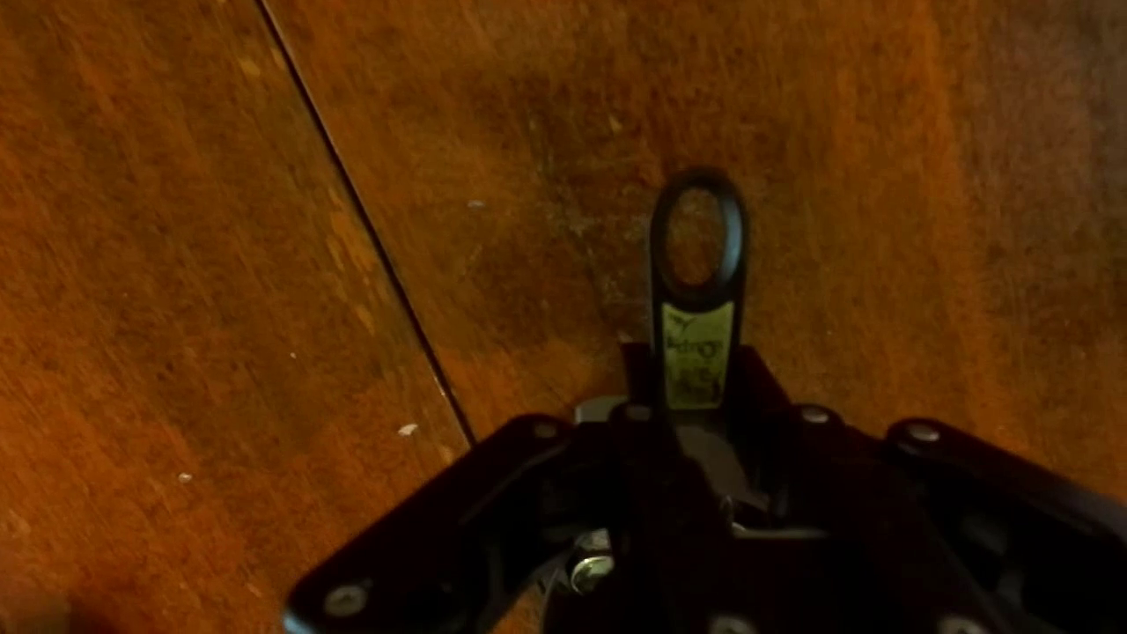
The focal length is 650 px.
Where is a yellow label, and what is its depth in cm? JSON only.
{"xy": [698, 331], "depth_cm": 15.7}
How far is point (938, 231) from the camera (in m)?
0.189
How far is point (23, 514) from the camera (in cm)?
20.3
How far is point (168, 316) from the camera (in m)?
0.187
